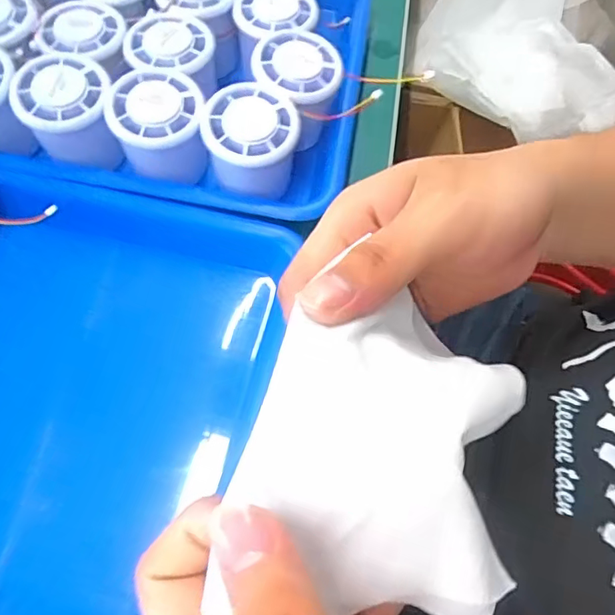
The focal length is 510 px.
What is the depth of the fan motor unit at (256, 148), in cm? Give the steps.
Endpoints: (250, 82), (250, 196)
Physical size ~ 6.9 cm
Apparent size = 196 - 82 = 114 px
Distance from the camera = focal length * physical size / apparent size = 510 * 6.9 / 114 = 30.9 cm
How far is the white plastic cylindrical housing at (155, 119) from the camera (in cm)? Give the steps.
Endpoints: (157, 68), (157, 179)
Physical size ~ 6.7 cm
Apparent size = 179 - 68 = 111 px
Distance from the camera = focal length * physical size / apparent size = 510 * 6.7 / 111 = 30.8 cm
